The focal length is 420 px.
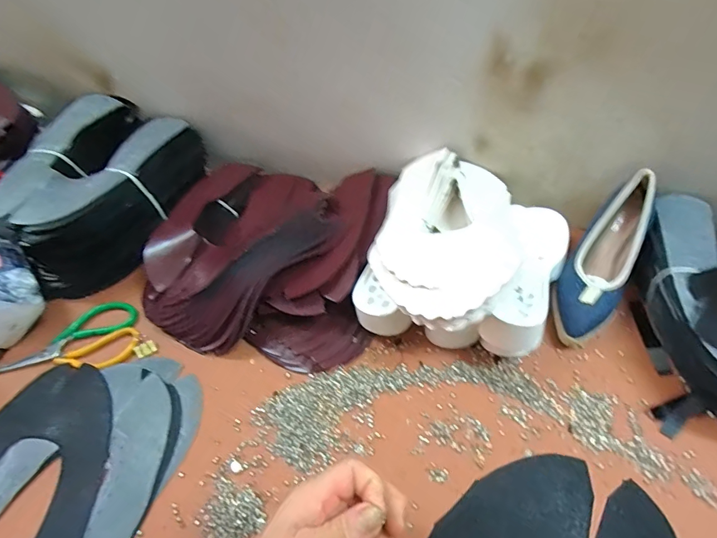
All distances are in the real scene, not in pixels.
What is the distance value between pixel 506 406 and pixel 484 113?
0.382 metres

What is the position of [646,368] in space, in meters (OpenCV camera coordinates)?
(0.359, 0.124, 0.531)

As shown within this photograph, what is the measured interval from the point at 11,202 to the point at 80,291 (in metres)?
0.146

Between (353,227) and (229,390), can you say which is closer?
(229,390)

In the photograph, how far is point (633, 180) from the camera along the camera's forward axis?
1.798ft

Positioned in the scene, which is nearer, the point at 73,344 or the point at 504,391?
the point at 504,391

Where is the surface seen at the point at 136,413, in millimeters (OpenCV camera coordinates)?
(-270, 176, 516)

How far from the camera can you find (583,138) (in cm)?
56.6

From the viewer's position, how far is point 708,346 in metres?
0.457

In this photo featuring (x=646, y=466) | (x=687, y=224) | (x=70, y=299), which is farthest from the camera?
(x=70, y=299)

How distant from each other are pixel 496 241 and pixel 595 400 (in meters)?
0.228

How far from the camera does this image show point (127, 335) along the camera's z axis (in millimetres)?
580

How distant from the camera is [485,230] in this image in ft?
1.698

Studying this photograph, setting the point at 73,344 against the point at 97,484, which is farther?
the point at 73,344

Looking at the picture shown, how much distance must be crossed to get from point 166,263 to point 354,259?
264 mm

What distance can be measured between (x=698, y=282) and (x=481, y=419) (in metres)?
0.300

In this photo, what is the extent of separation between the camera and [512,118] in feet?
1.868

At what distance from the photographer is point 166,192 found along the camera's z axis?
649 millimetres

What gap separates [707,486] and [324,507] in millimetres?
444

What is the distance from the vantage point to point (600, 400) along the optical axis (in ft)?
1.676

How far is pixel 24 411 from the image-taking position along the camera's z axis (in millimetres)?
524

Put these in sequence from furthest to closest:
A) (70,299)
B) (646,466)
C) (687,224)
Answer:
(70,299), (687,224), (646,466)

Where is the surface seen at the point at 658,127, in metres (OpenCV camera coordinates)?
(0.376, -0.178, 0.534)
